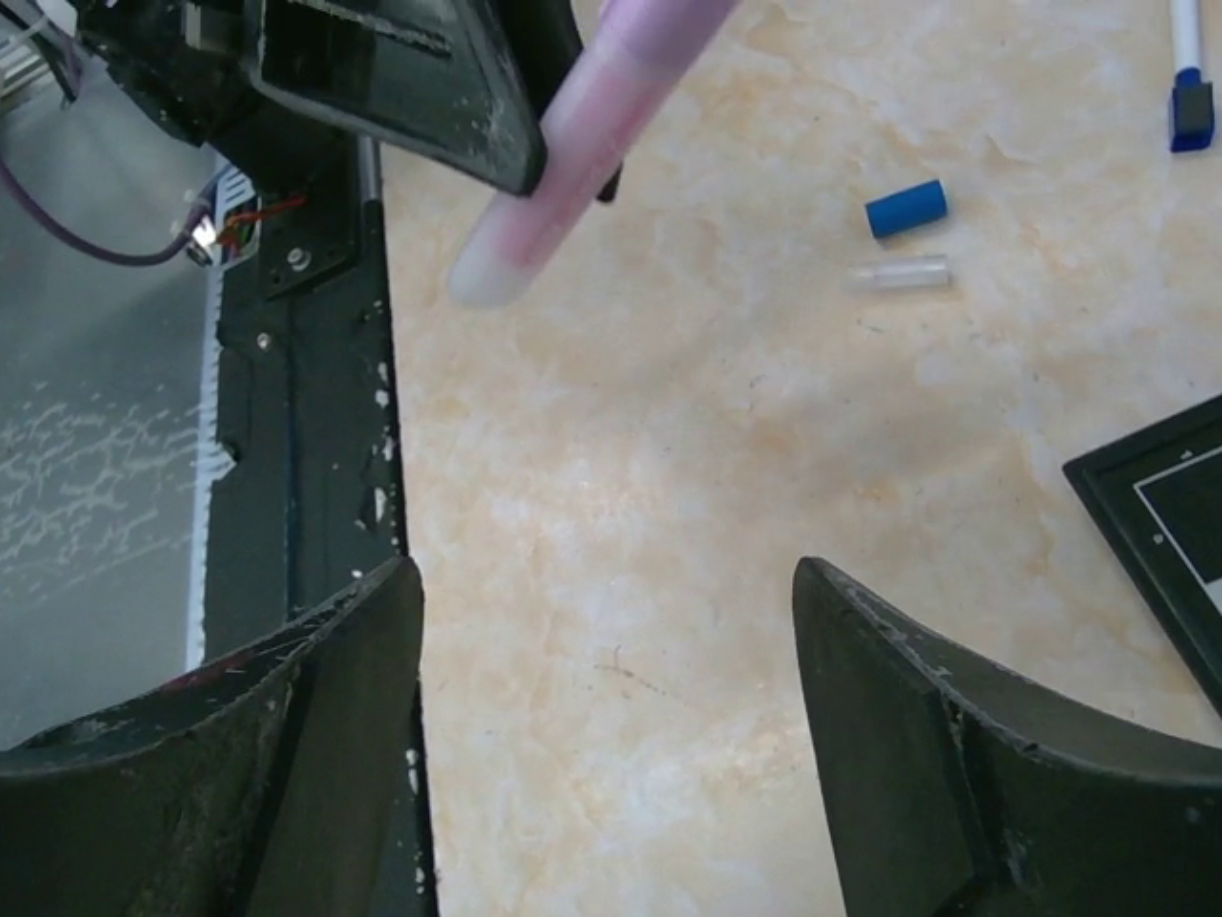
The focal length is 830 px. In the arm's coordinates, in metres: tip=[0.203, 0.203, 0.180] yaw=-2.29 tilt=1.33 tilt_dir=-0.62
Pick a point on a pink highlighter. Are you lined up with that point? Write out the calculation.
Pink highlighter: at (587, 109)
Going straight down, the gripper lands at: (791, 714)
Offset right in the image ≈ 0.003 m
Offset up in the image ≈ 0.093 m
Image right, in the arm's axes = (cos(yaw), sin(yaw)) = (cos(-2.29), sin(-2.29)) = (-0.659, -0.752)
Image up, in the arm's axes = (-sin(yaw), cos(yaw)) = (0.752, -0.659)
Move = offset right × image right + offset up × image up = 0.003 × (-0.659, -0.752) + 0.093 × (0.752, -0.659) = (0.068, -0.064) m
New position = tip + move = (0.203, 0.203) + (0.068, -0.064) = (0.271, 0.139) m
Length of the move = √(0.068² + (-0.064)²) = 0.093 m
Lined up (within 0.02 m)? 0.093 ≥ 0.02, so no
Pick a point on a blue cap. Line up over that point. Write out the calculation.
Blue cap: at (902, 211)
Going straight down, the gripper lands at: (791, 714)
Offset right in the image ≈ 0.065 m
Offset up in the image ≈ 0.197 m
Image right, in the arm's axes = (cos(yaw), sin(yaw)) = (cos(-2.29), sin(-2.29)) = (-0.659, -0.752)
Image up, in the arm's axes = (-sin(yaw), cos(yaw)) = (0.752, -0.659)
Move = offset right × image right + offset up × image up = 0.065 × (-0.659, -0.752) + 0.197 × (0.752, -0.659) = (0.105, -0.179) m
New position = tip + move = (0.203, 0.203) + (0.105, -0.179) = (0.308, 0.024) m
Length of the move = √(0.105² + (-0.179)²) = 0.208 m
Lined up to begin with (within 0.02 m)? 0.208 ≥ 0.02, so no
